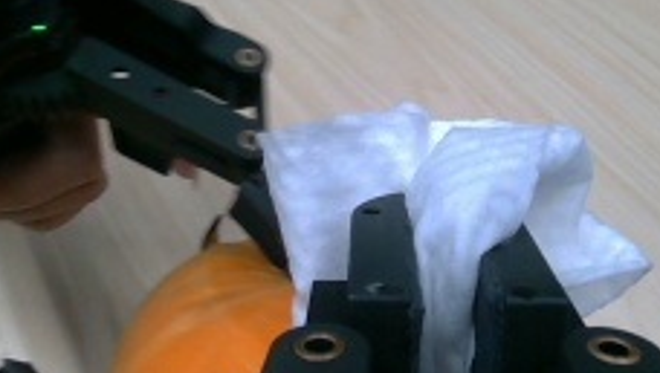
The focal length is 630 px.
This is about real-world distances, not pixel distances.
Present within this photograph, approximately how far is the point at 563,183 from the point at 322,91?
240 millimetres

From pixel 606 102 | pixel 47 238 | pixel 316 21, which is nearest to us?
pixel 47 238

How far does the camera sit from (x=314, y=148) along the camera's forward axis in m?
0.107

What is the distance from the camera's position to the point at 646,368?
0.202ft

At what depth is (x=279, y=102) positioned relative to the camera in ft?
1.050

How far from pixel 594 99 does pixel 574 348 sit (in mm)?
285

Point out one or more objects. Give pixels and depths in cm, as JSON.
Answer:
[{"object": "white wipe", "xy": [461, 212], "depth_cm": 8.6}]

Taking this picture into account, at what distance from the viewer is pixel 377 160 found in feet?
0.326

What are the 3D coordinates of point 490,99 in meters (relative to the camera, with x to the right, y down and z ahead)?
(0.083, -0.045, 0.321)

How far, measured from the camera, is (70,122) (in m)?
0.179

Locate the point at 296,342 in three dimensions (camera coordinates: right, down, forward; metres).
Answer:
(-0.003, 0.017, 0.068)

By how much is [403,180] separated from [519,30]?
0.290m

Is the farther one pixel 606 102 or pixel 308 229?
pixel 606 102

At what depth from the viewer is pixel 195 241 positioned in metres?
0.268

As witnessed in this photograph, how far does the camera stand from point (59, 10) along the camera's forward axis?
14.5cm

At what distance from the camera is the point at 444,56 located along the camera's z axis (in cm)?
34.2

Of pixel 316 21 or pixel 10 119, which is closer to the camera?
pixel 10 119

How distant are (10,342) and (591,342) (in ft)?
0.762
